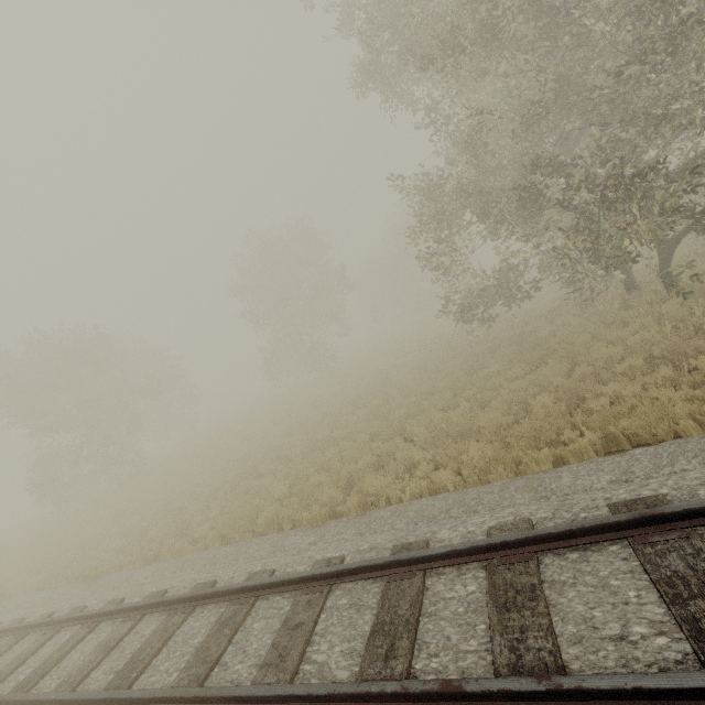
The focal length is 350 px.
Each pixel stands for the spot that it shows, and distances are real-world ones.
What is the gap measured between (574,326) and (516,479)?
28.1ft

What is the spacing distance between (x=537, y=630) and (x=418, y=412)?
335 inches

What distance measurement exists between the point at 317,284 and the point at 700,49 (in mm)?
29751

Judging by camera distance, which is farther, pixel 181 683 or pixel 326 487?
pixel 326 487

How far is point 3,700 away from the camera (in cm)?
553

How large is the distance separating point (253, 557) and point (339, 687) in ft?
14.2

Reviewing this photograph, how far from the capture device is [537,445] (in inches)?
271

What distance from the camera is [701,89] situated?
22.8 feet

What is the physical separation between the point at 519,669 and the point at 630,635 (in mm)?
922

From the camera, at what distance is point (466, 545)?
420cm

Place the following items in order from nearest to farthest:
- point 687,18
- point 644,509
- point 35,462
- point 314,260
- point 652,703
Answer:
point 652,703
point 644,509
point 687,18
point 35,462
point 314,260

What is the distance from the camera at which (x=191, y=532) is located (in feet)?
35.6

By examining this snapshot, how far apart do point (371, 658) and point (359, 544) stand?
207 cm

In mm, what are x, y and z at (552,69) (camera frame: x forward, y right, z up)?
(8242, 4675, 6607)

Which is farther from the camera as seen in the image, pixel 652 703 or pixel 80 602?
pixel 80 602

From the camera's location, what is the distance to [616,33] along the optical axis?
28.0ft

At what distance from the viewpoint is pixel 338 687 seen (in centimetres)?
324

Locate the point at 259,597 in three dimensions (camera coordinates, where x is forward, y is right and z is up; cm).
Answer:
(546, -144, -380)

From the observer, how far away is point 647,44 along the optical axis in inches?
255

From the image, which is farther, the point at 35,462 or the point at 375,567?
the point at 35,462

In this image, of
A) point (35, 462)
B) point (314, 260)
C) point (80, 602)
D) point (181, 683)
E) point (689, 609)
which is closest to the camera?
point (689, 609)
